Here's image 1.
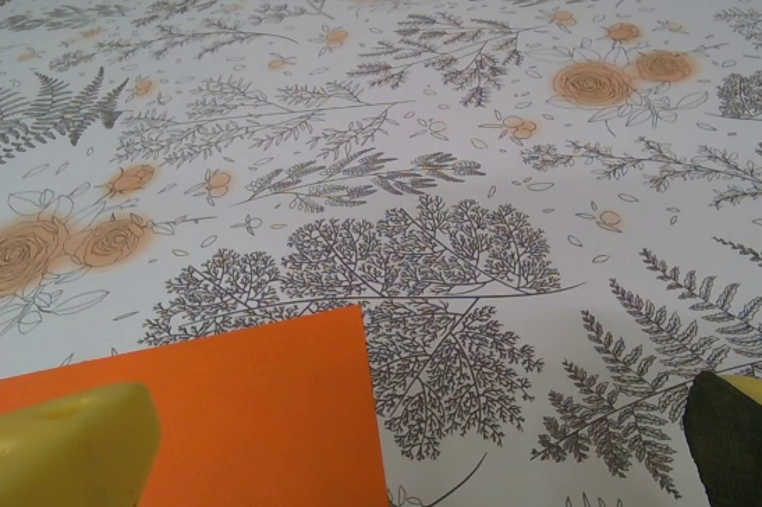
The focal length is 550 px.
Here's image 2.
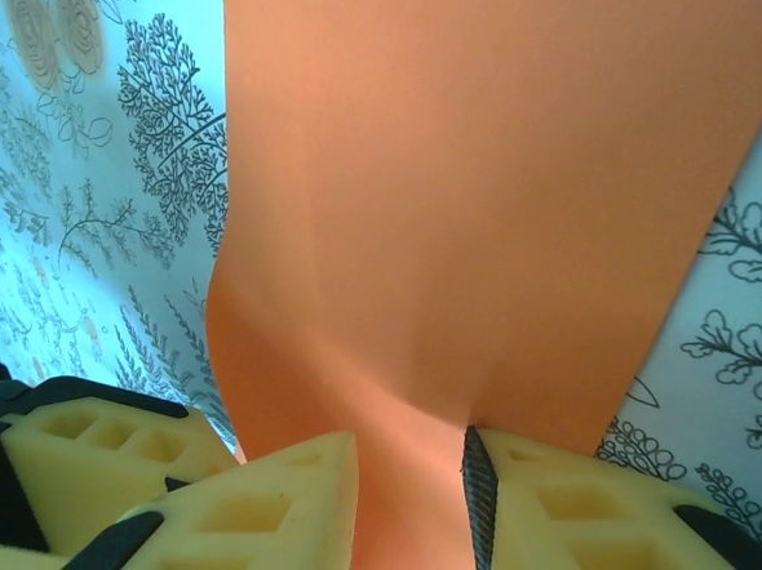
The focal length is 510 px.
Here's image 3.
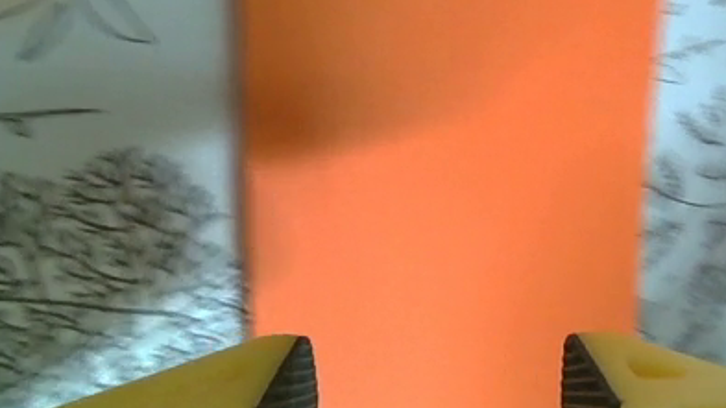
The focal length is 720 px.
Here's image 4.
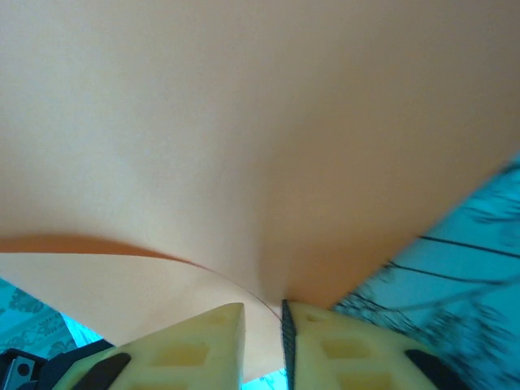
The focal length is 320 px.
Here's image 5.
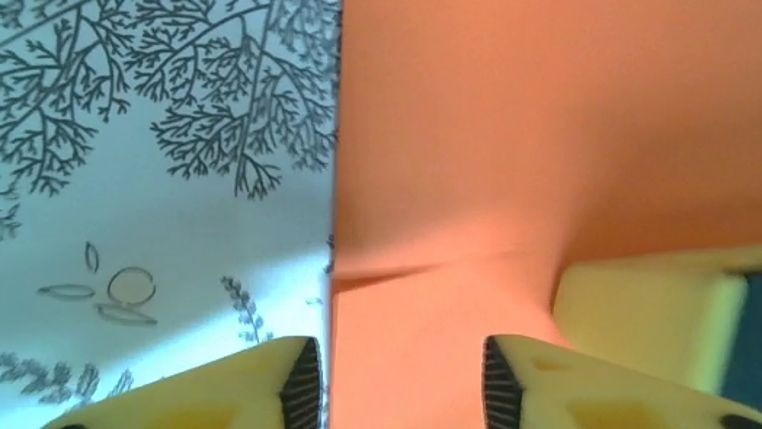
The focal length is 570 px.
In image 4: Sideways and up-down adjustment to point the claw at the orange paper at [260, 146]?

2 mm to the left and 52 mm up

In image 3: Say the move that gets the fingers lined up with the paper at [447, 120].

2 mm to the right and 15 mm up

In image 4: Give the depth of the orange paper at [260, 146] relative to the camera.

70 mm

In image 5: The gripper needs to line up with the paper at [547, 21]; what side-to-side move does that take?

31 mm to the right

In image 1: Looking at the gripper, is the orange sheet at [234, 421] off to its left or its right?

Left

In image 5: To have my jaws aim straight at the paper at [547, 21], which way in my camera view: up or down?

Up

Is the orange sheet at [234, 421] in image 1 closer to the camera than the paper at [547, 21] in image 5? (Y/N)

N

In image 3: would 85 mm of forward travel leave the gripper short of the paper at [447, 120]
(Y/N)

N

